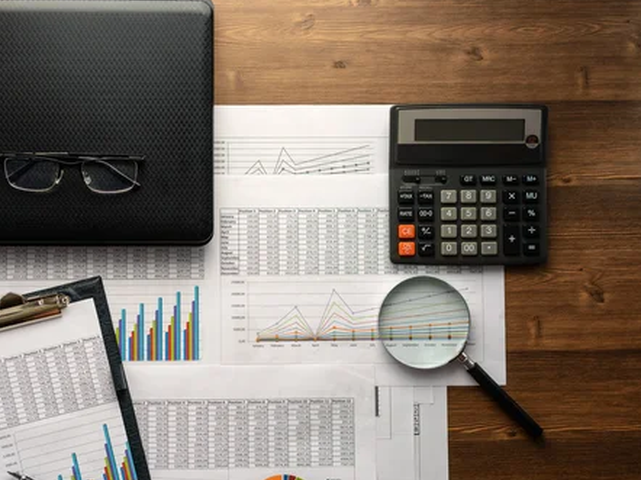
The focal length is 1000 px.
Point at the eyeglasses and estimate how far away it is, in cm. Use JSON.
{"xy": [58, 163], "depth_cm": 98.8}
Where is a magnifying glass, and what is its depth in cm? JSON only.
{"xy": [438, 335], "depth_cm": 102.4}
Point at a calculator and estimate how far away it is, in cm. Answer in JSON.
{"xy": [469, 184], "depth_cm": 102.3}
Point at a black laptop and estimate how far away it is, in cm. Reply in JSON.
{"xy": [35, 119], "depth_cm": 99.0}
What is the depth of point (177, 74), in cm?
99.4
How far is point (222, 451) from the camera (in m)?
1.027
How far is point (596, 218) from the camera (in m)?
1.043
